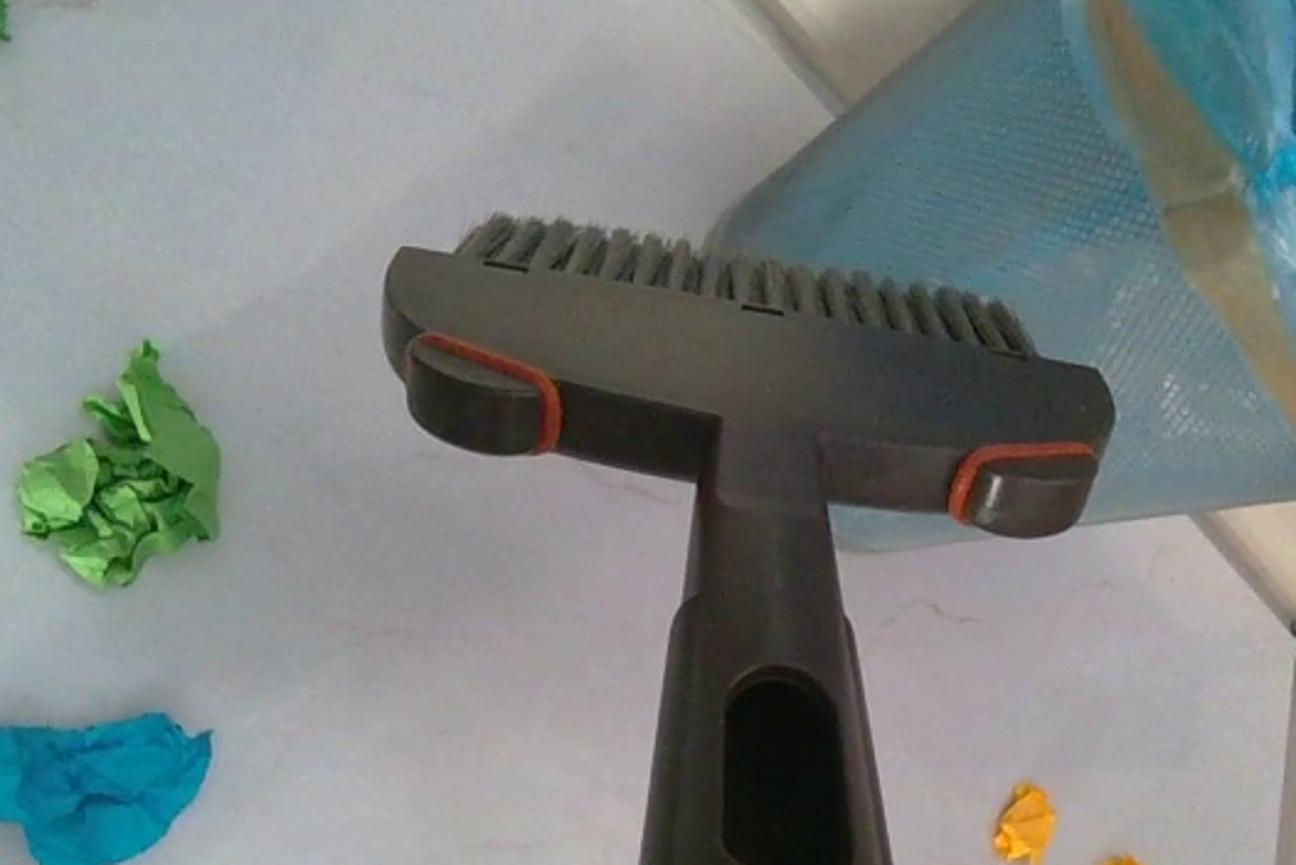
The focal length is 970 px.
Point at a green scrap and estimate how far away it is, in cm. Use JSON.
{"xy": [119, 499], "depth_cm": 29.5}
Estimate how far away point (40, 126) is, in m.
0.313
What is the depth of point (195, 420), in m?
0.329
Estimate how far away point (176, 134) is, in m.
0.339
